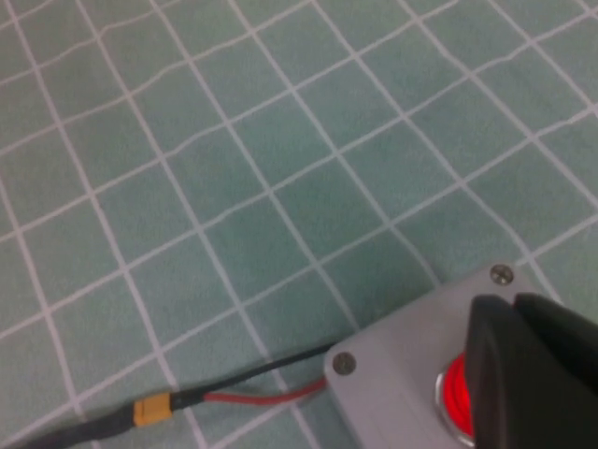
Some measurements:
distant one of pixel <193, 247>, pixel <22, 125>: Pixel <22, 125>
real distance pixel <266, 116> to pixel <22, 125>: 13.7 centimetres
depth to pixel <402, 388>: 17.3 centimetres
